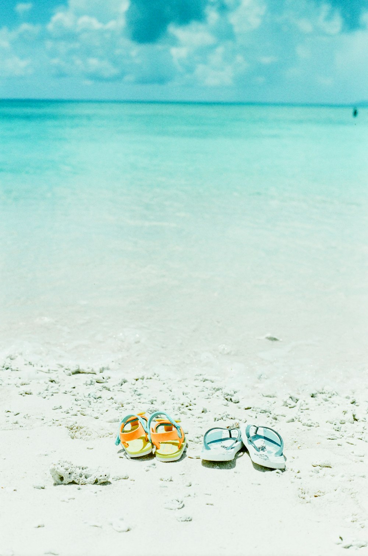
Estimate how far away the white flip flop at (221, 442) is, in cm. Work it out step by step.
Opposite edges: (203, 444), (242, 444)
Actual size ≈ 30.8 cm
Apparent size = 242 − 203 = 39 px
Focal length ≈ 450 px
Distance from the camera = focal length × actual size / apparent size = 450 × 30.8 / 39 = 355.4 cm
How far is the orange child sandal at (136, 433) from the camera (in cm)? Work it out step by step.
Opposite edges: (133, 414), (133, 458)
Actual size ≈ 33.6 cm
Apparent size = 458 − 414 = 44 px
Distance from the camera = focal length × actual size / apparent size = 450 × 33.6 / 44 = 343.6 cm
